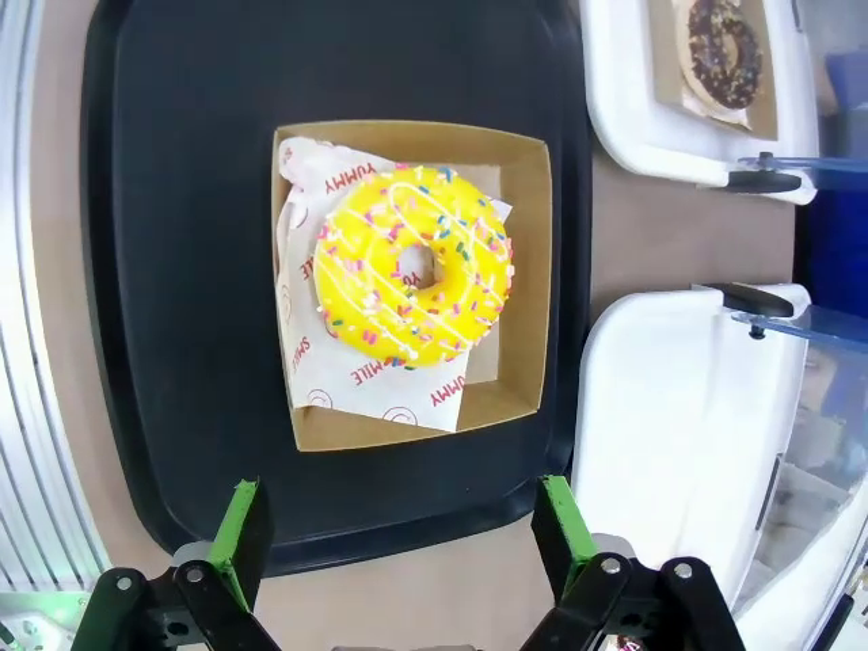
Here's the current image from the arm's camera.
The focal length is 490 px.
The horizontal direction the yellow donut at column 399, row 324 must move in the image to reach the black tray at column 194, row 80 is left.
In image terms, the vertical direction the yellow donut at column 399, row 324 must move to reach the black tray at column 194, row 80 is up.
